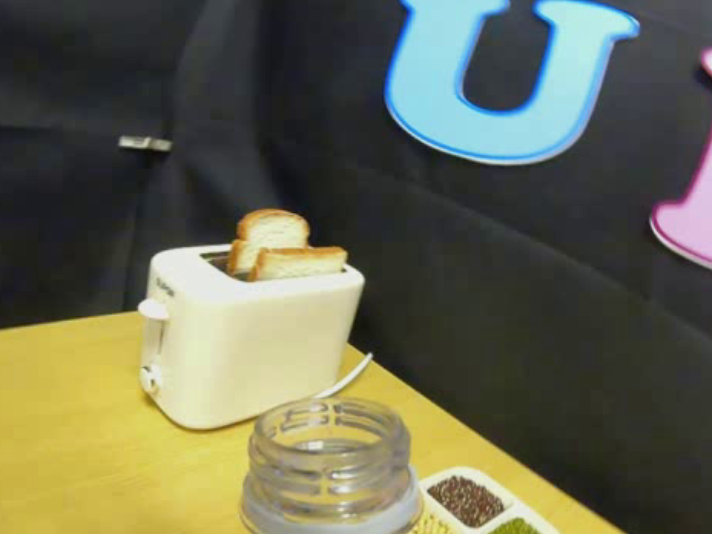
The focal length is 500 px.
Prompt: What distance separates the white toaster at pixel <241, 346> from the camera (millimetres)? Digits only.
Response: 421

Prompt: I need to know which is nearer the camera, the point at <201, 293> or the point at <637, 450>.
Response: point at <201, 293>

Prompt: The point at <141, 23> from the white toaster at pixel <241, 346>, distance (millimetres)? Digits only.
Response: 936

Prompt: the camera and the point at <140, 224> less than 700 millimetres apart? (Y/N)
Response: N.

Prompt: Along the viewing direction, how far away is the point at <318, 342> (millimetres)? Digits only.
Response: 484

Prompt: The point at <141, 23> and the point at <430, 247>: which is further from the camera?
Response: point at <141, 23>

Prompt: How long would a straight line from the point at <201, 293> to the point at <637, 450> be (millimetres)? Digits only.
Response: 496

